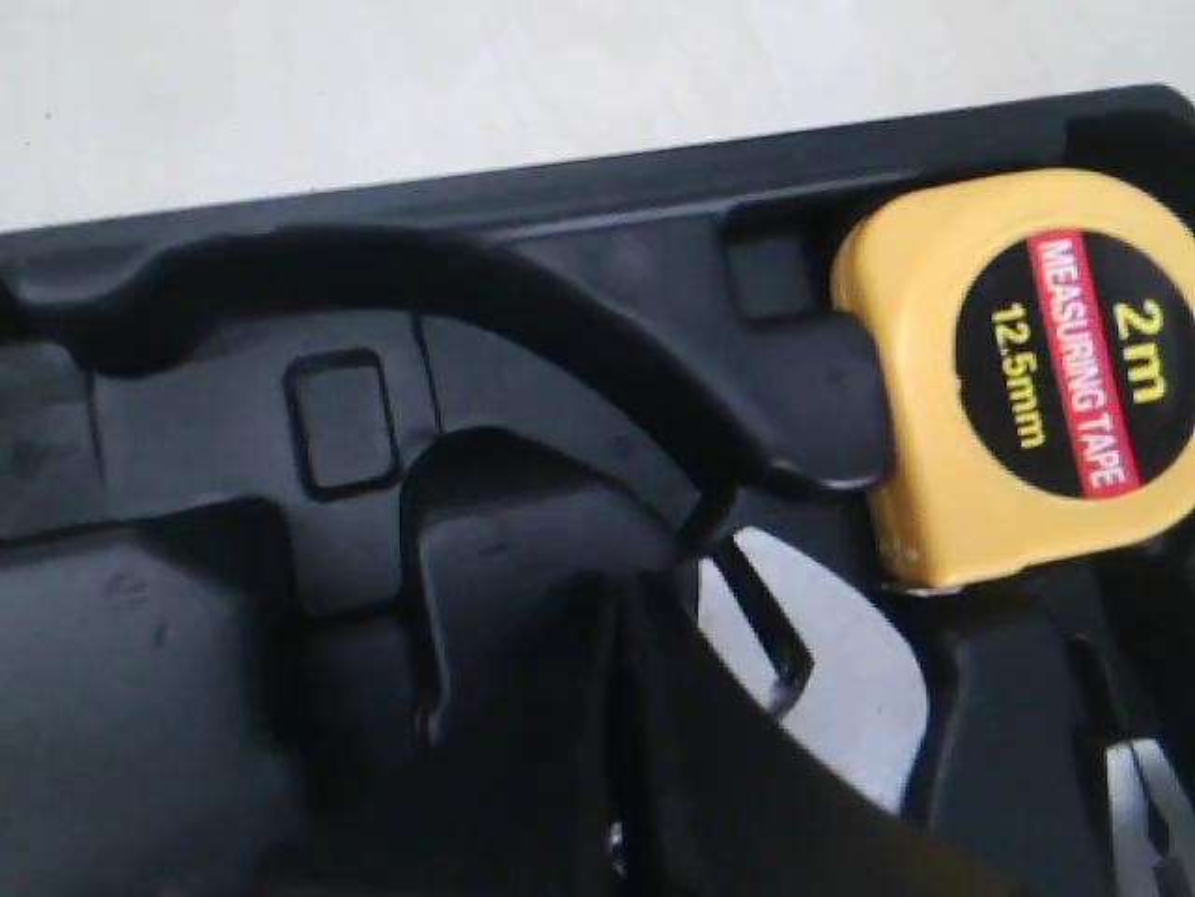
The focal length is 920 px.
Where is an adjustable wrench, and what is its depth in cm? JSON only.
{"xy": [841, 683], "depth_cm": 11.4}
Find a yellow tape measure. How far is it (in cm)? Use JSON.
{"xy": [1027, 374], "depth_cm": 12.5}
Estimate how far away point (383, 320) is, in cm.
13.2
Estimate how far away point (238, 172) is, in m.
0.141
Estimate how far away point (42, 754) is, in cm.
10.1
